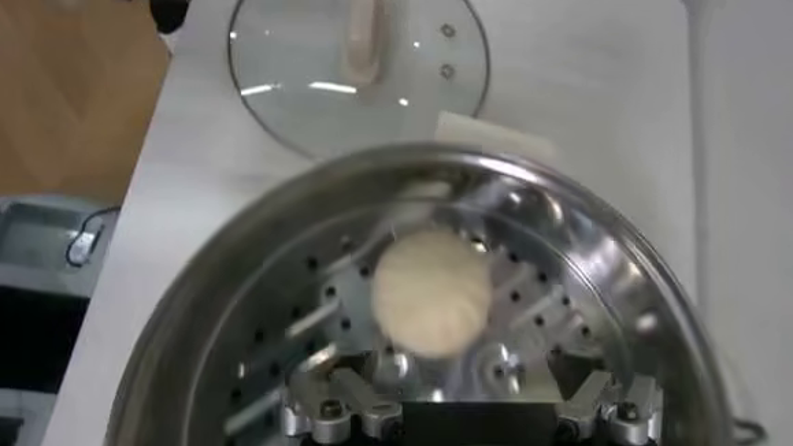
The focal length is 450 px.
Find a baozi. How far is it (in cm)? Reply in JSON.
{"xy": [429, 290], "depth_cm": 25.3}
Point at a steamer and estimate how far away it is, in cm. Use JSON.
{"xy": [659, 329], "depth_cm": 25.0}
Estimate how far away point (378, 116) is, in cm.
47.9
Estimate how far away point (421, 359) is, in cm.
28.5
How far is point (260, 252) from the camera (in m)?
0.261
